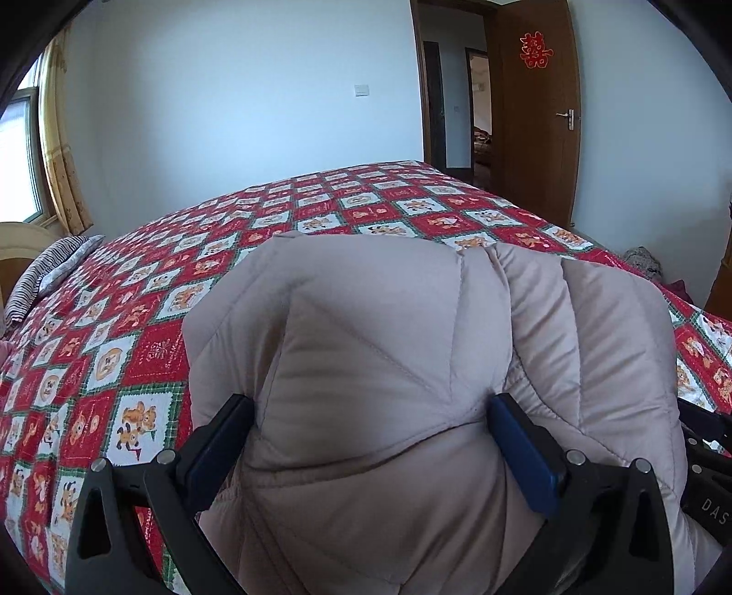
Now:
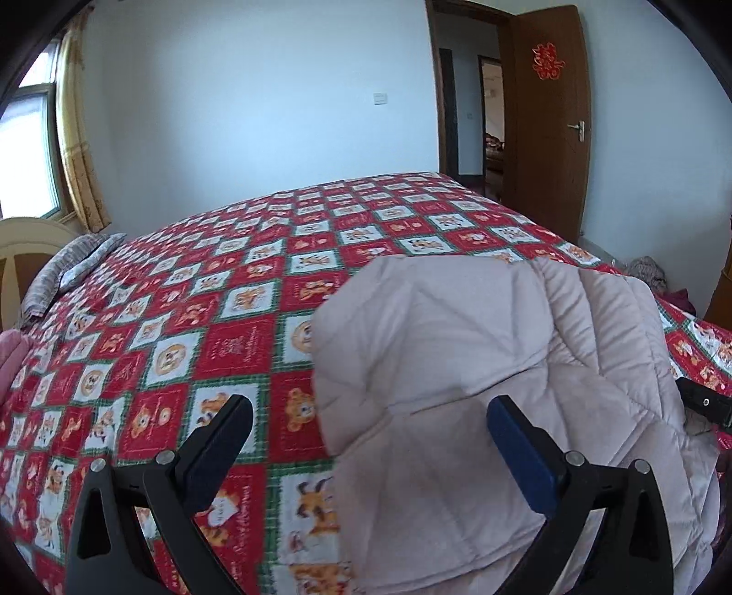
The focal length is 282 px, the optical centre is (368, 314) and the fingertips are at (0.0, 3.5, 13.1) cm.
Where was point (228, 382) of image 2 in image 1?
[147, 390]
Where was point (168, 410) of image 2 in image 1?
[97, 418]
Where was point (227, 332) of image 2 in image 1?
[158, 335]
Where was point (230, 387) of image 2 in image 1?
[148, 396]
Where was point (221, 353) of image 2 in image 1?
[148, 358]
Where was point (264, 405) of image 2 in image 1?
[174, 418]
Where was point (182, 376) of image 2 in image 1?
[113, 382]
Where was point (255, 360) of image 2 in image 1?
[175, 366]
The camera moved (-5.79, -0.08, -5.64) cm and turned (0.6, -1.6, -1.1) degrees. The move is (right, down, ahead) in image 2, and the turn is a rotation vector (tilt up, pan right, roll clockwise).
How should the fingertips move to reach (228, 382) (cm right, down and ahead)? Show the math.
In image 1: (147, 390)
Lens distortion: too large to triangulate
Estimated depth ≈ 25.7 cm
Right of the camera ≈ -14.3 cm
Down from the camera ≈ 7.0 cm
Offset = (right, down, depth) - fingertips = (-14.3, 7.0, 25.7) - (0.0, 3.5, 13.1) = (-14.3, 3.5, 12.6) cm
Between the fingers? no
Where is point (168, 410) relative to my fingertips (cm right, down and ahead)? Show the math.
In image 1: (97, 418)
Lens distortion: too large to triangulate
Estimated depth ≈ 22.8 cm
Right of the camera ≈ -21.0 cm
Down from the camera ≈ 10.1 cm
Offset = (right, down, depth) - fingertips = (-21.0, 10.1, 22.8) - (0.0, 3.5, 13.1) = (-21.0, 6.6, 9.7) cm
Between the fingers? no
